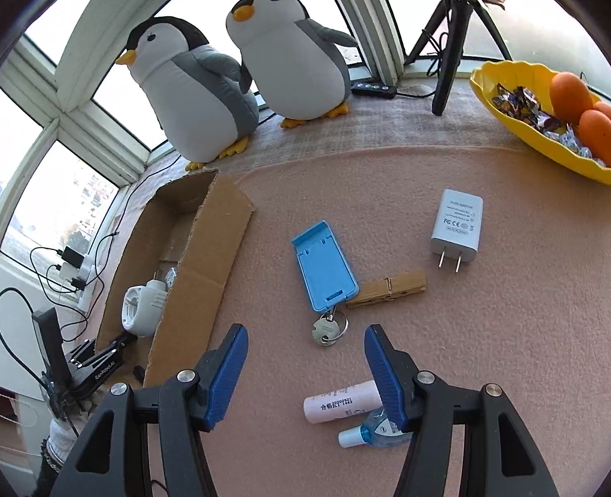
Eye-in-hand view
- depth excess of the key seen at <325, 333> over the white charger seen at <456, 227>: 26 mm.
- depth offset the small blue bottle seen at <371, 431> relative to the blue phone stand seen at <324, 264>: -75 mm.
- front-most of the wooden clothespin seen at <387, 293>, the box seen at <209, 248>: The wooden clothespin.
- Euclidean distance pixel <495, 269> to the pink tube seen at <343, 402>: 143 mm.
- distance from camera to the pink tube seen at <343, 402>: 130 mm.
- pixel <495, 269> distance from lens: 140 mm.
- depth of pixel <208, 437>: 168 mm.
